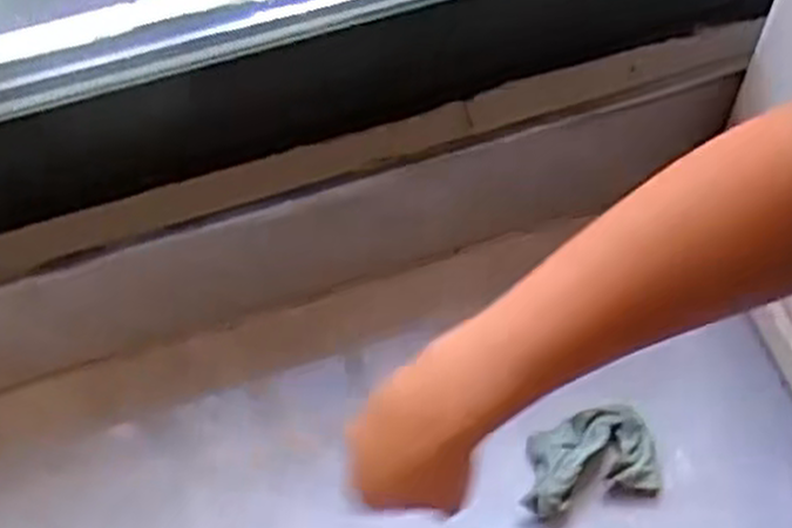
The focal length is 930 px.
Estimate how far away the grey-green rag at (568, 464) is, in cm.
65.2
